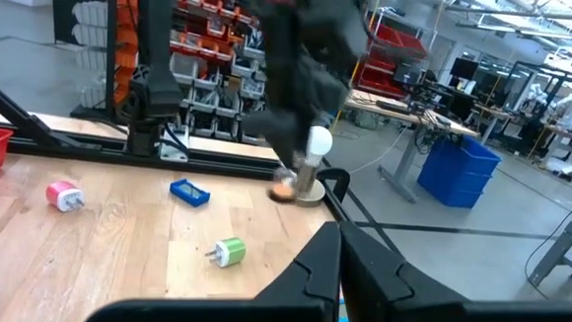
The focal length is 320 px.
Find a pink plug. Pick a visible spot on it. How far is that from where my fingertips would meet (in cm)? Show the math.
Where the fingertips would meet: at (336, 234), depth: about 10.9 cm
Pink plug: at (64, 197), depth: about 42.8 cm
Ahead = object depth - fingertip depth = 42.8 - 10.9 = 31.9 cm
Right of the fingertips: about -33.8 cm
Down from the fingertips: about 0.5 cm
Straight-line distance = sqrt(ahead^2 + right^2 + down^2) = sqrt(31.9^2 + (-33.8)^2 + 0.5^2) = 46.5 cm
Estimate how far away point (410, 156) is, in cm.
309.0
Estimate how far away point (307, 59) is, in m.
0.40
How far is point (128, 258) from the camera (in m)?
0.40
